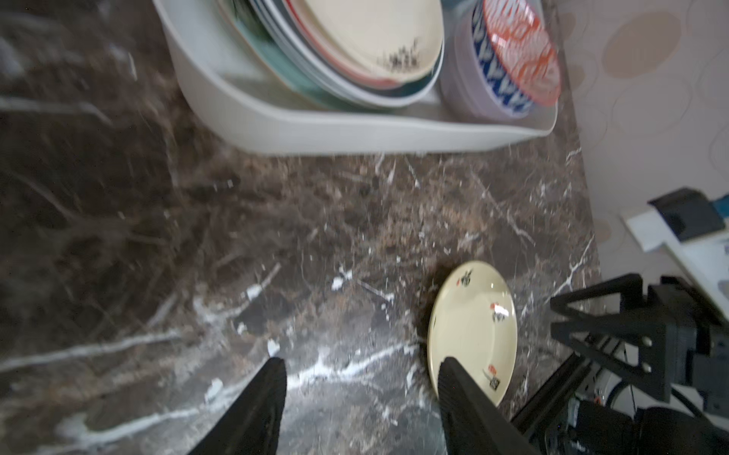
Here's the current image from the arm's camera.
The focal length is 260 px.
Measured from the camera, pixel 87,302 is 0.133 meters away.
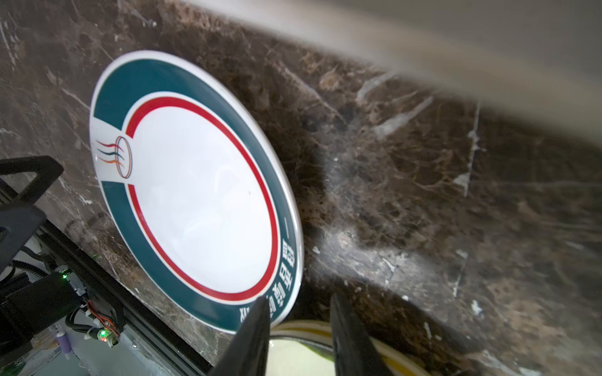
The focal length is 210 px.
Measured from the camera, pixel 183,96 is 0.115 meters away.
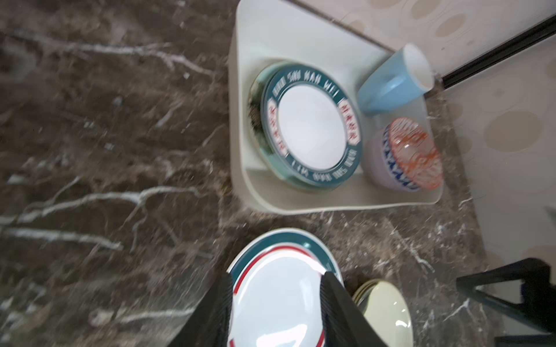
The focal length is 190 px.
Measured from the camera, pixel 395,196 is 0.330 meters away.
